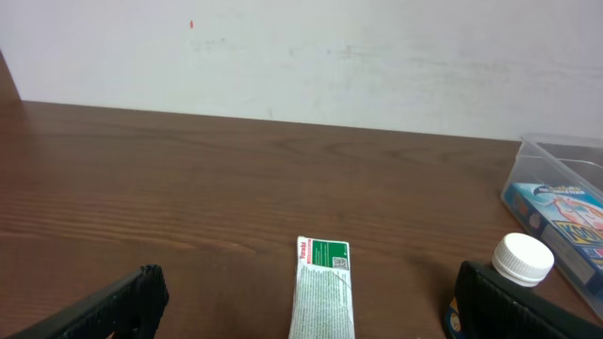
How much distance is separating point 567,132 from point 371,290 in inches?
23.07

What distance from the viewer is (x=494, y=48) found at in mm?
529

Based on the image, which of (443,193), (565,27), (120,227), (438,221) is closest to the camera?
(120,227)

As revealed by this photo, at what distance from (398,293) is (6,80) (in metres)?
0.797

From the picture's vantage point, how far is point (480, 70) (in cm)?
54.9

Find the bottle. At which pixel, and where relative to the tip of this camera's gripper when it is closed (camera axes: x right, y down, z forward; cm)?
(522,259), offset (14.0, 2.3, 9.8)

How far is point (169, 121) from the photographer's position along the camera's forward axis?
1.923ft

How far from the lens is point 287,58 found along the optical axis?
0.555 m

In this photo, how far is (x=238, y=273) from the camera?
0.980 ft

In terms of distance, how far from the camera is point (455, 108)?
59.0 cm

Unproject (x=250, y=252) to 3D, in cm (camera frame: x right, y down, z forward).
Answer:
(-5.8, 8.7, 32.2)

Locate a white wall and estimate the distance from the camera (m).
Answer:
[301,56], 0.552 m

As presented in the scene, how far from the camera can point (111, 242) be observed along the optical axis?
12.56 inches

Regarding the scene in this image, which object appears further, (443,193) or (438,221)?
(443,193)

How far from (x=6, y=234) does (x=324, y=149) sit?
0.423 meters

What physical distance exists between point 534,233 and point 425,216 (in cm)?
12.9

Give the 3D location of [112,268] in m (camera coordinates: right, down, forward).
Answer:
(-0.185, 0.094, 0.291)

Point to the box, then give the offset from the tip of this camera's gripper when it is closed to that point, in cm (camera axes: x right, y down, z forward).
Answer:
(321, 288), offset (1.5, 6.5, 16.0)

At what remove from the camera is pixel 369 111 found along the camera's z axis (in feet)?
1.971

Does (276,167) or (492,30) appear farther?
(492,30)
